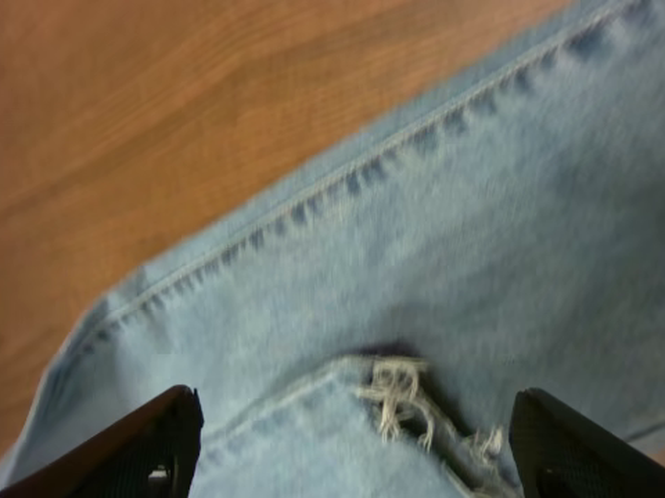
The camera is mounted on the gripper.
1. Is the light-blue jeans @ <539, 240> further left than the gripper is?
No
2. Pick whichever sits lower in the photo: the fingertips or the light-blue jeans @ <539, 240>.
In the photo, the fingertips appear lower than the light-blue jeans @ <539, 240>.
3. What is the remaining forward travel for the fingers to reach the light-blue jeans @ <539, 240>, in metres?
0.070 m along the approach axis.
